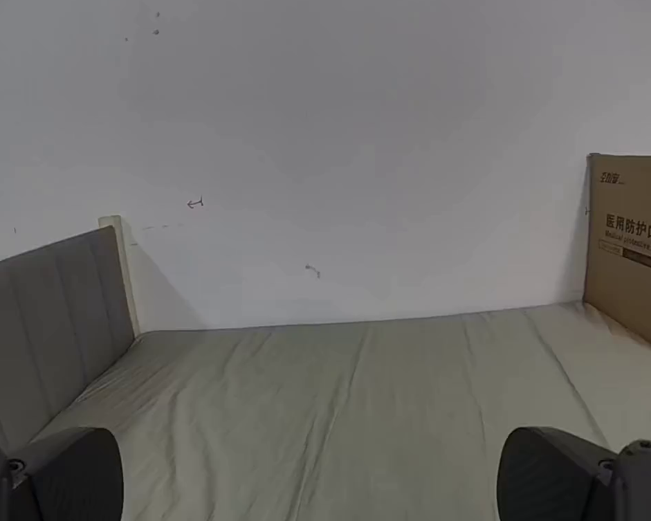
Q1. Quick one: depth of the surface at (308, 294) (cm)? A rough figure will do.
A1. roughly 116 centimeters

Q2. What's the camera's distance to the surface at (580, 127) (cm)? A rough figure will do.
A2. roughly 104 centimeters

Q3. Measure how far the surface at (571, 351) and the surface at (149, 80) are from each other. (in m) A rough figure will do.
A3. roughly 1.38 meters

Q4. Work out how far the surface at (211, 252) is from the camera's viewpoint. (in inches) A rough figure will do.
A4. roughly 45 inches

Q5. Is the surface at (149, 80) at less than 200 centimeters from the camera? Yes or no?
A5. yes

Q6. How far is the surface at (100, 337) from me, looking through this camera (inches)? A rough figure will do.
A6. roughly 36 inches

